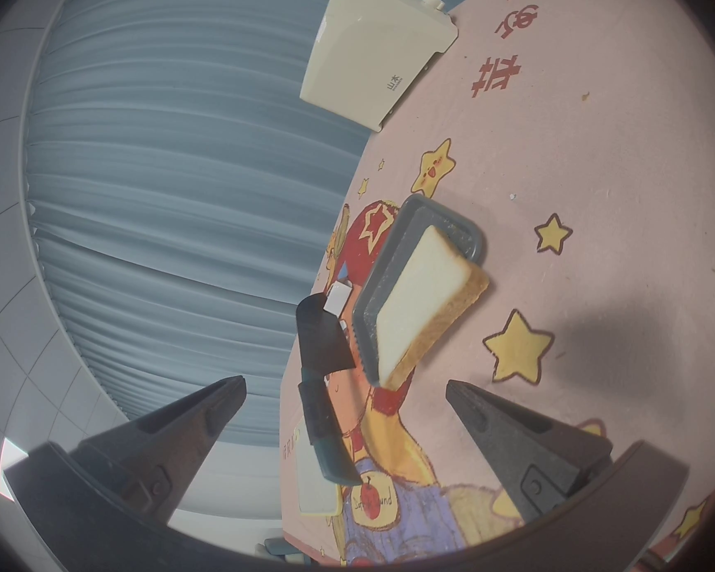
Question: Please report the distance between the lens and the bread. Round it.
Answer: 5 inches

